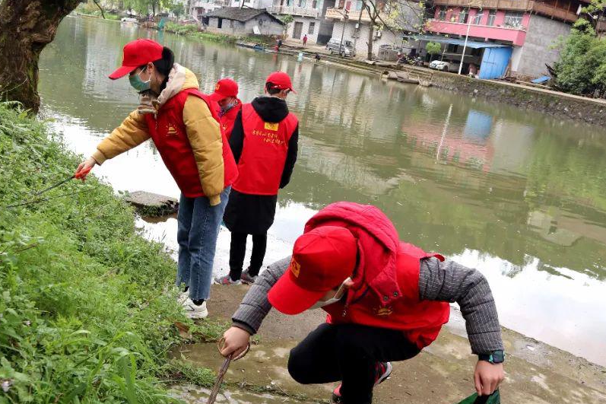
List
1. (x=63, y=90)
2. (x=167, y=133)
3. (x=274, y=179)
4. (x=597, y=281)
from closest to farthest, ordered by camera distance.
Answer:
(x=167, y=133) < (x=274, y=179) < (x=597, y=281) < (x=63, y=90)

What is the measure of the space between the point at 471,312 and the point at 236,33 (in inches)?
2365

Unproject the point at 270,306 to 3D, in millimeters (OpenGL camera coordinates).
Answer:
(-139, -440, -2506)

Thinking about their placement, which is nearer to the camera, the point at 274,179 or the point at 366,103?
the point at 274,179

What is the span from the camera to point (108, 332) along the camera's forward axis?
281 centimetres

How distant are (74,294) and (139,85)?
4.48 ft

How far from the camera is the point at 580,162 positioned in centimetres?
1619

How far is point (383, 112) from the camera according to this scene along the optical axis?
1955 centimetres

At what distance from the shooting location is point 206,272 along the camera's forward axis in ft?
13.3

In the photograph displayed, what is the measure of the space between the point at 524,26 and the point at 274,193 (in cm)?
3925

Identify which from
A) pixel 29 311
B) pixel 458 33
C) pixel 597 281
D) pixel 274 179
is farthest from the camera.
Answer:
pixel 458 33

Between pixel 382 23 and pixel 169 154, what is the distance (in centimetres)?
332

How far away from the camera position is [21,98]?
22.2ft

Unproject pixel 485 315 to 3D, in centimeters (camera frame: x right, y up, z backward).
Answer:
(73, -45, -242)

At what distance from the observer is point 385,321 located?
2612mm

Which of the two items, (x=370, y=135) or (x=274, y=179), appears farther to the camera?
(x=370, y=135)

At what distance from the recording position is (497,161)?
14.2 m

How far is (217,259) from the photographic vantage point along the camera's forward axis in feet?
19.7

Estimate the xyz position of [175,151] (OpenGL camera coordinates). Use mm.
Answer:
(-802, 319, -3712)

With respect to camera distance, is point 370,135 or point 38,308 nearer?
point 38,308

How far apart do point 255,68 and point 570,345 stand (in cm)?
2614

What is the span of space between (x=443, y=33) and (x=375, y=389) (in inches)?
1820

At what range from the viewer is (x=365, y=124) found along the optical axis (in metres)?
16.6
